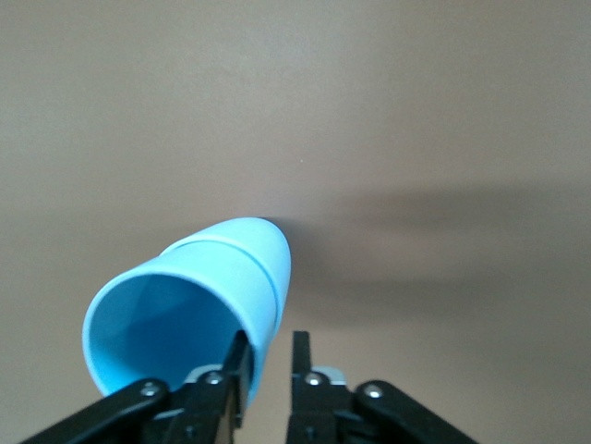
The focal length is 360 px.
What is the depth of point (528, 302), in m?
0.271
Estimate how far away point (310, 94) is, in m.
0.260
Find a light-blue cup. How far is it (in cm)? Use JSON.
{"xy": [164, 319], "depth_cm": 20.1}
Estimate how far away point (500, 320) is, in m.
0.278
